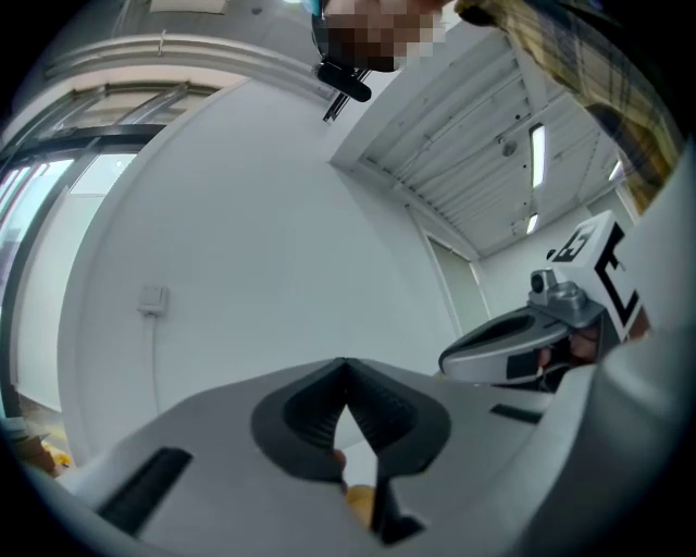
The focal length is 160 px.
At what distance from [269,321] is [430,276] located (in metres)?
1.45

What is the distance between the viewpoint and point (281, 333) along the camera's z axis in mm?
515

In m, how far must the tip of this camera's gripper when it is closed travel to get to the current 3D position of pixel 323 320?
0.54

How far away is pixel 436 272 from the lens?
1.58 meters

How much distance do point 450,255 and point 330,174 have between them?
3111 mm

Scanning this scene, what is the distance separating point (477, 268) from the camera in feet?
14.16

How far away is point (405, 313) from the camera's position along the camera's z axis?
98.6cm

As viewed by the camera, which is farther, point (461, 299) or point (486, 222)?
point (486, 222)

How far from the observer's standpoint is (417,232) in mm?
1752

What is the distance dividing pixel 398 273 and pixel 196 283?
1.10m

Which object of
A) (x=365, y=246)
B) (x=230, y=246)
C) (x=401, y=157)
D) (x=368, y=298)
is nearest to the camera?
(x=230, y=246)

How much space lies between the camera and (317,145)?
4.066 ft

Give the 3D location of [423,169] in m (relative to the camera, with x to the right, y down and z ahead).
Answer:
(0.917, -1.279, 1.619)

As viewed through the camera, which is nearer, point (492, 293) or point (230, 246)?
point (230, 246)

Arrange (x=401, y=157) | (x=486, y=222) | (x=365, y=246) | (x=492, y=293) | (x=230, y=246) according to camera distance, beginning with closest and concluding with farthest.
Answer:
(x=230, y=246) → (x=365, y=246) → (x=401, y=157) → (x=486, y=222) → (x=492, y=293)

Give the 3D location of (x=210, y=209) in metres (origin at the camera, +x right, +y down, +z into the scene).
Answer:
(-0.534, -0.269, 0.510)

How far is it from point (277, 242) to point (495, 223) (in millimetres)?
4429

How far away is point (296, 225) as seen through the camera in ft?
2.43

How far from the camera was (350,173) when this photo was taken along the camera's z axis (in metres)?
1.36

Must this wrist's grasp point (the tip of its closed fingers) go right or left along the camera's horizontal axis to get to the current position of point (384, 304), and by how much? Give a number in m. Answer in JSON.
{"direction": "right", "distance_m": 0.208}

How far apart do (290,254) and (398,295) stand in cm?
70.4

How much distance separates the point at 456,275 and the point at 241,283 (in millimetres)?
3381

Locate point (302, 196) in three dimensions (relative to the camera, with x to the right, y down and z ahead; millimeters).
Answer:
(-241, -457, 851)

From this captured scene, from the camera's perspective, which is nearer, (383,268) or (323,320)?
(323,320)

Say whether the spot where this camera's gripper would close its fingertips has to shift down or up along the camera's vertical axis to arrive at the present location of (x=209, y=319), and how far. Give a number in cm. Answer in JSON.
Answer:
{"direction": "down", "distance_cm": 7.2}

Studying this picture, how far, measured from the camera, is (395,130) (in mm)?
1189

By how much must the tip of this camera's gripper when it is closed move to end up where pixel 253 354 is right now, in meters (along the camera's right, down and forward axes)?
(-0.289, 0.182, 0.327)
